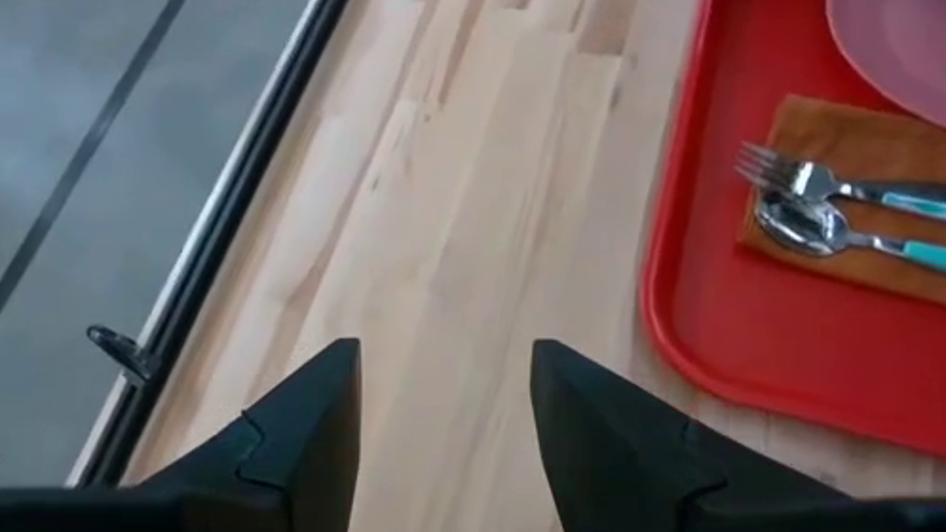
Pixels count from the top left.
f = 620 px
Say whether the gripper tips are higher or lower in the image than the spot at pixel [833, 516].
The gripper tips are higher in the image.
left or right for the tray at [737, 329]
Right.
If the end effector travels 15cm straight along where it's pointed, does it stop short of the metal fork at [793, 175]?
yes
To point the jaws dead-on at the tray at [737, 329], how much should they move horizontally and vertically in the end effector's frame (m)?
Shift 0.203m right and 0.114m down.
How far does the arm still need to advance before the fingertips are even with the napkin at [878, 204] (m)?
I'd say 0.281m.
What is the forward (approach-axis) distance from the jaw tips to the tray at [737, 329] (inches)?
Roughly 10.0in ahead of the tips.
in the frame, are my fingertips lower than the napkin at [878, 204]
Yes.
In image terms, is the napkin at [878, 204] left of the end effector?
no
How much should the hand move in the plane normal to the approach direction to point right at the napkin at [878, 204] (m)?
Move 0.293m right and 0.040m down.
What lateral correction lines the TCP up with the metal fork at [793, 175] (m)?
Should be 0.251m right.
